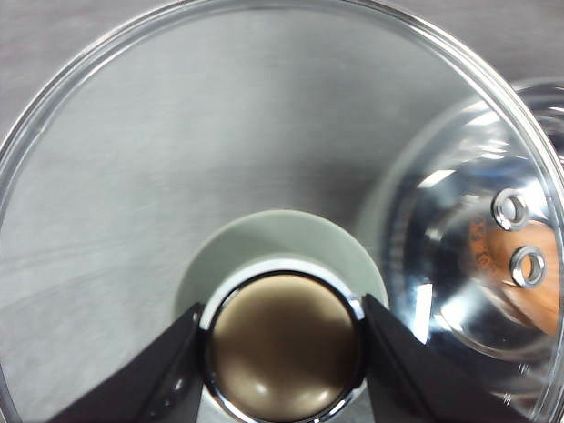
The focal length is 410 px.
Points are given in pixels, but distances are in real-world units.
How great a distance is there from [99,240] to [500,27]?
0.46 metres

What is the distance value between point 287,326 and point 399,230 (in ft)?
0.72

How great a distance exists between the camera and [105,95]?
1.457 ft

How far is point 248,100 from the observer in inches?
16.80

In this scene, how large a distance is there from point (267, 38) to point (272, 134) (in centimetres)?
10.5

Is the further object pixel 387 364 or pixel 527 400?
pixel 527 400

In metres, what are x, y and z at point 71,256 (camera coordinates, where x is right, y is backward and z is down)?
(-0.210, -0.419, 0.044)

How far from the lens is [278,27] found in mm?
436

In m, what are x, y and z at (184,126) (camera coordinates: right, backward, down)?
(-0.101, -0.429, -0.087)

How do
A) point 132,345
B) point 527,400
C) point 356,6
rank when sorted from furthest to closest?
point 132,345
point 527,400
point 356,6

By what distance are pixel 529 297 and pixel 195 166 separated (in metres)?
0.31

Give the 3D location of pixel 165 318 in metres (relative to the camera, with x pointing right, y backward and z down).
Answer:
(-0.112, -0.401, 0.103)

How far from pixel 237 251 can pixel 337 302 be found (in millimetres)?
36

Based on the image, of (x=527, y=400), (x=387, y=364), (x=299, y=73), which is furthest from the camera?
(x=299, y=73)

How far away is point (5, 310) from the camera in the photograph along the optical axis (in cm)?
41.6

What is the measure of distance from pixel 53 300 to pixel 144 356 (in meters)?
0.40

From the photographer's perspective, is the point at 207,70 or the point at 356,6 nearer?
the point at 356,6

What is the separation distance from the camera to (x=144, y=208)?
0.42m

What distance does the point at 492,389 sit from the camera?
31.1cm

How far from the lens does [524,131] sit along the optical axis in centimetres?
16.5

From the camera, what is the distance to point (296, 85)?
42.4 cm

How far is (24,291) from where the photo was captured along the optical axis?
417 millimetres
